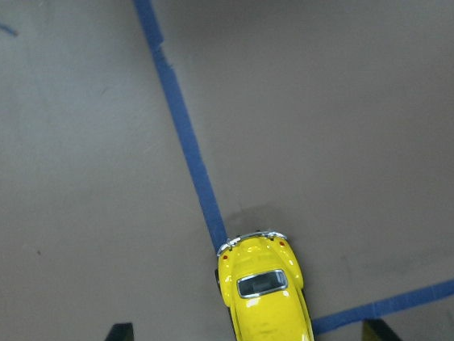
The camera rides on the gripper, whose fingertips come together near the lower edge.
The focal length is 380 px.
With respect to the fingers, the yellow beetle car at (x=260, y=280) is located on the right.
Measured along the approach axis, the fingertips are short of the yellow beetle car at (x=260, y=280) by 4.2 centimeters.
